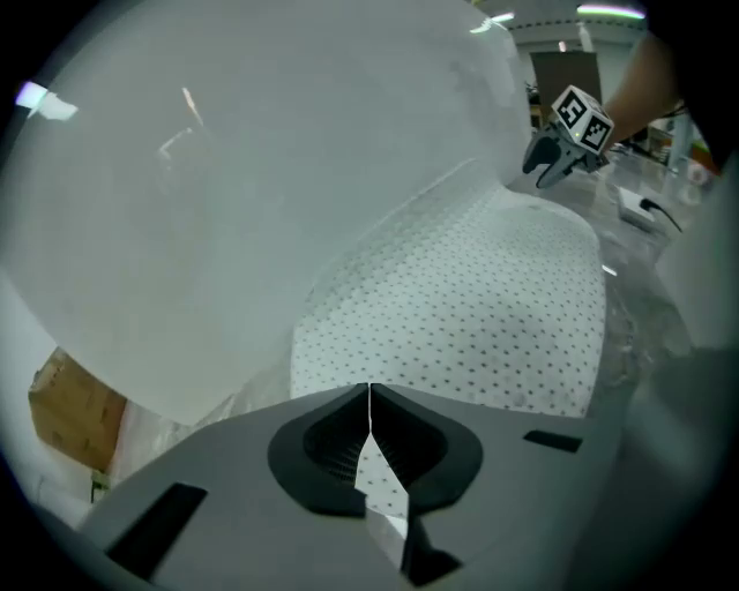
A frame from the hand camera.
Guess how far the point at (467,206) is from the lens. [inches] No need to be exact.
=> 14 in.
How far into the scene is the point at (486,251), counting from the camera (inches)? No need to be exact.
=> 10 in.
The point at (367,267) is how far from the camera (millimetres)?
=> 280 mm.
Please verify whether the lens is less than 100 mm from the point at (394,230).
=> No.
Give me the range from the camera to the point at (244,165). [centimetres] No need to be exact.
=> 13 cm.
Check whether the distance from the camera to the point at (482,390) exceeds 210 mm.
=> No.
